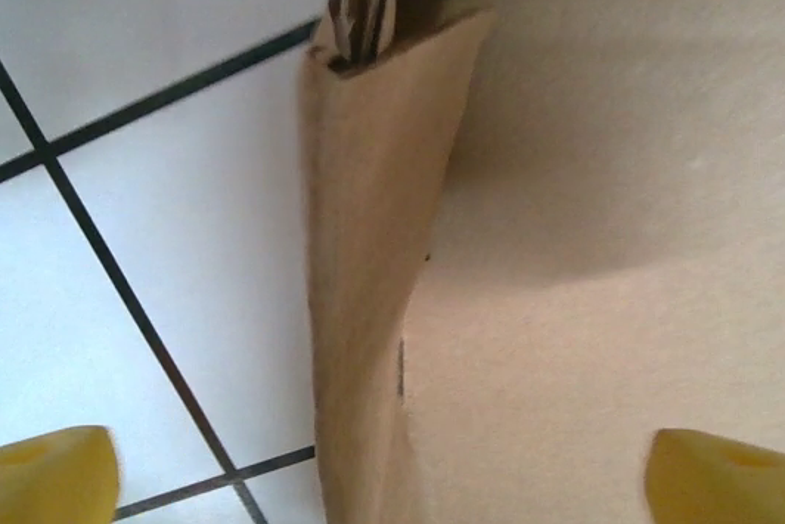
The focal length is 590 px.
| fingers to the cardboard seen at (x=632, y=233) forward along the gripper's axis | 5.3 centimetres |
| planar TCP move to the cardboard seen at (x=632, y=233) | Right: 5.8 centimetres and up: 1.5 centimetres |
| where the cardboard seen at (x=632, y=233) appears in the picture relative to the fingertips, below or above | Above |
